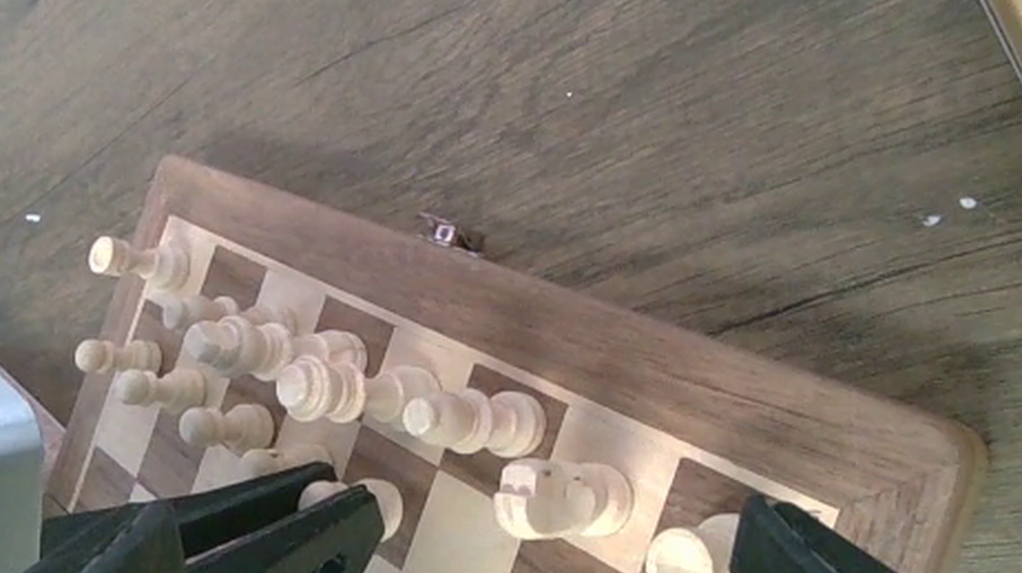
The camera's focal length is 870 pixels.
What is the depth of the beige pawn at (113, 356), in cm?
30.0
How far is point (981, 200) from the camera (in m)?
0.187
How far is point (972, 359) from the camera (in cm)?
18.2
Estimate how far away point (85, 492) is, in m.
0.326
